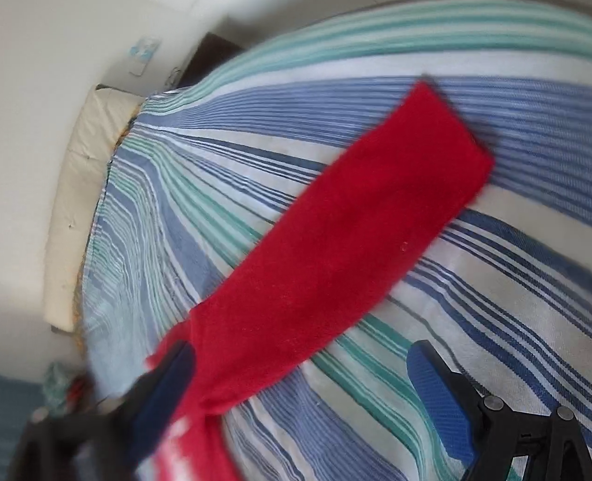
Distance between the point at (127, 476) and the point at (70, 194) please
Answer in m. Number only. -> 1.798
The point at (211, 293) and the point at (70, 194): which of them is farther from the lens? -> point at (70, 194)
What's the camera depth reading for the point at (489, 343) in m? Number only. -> 0.089
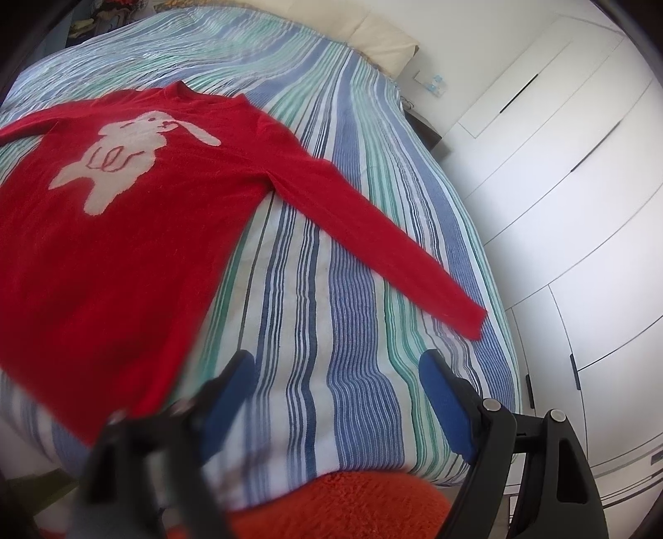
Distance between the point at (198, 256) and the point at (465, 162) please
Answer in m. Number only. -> 1.785
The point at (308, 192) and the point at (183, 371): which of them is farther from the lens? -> point at (308, 192)
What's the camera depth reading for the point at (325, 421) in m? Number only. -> 0.154
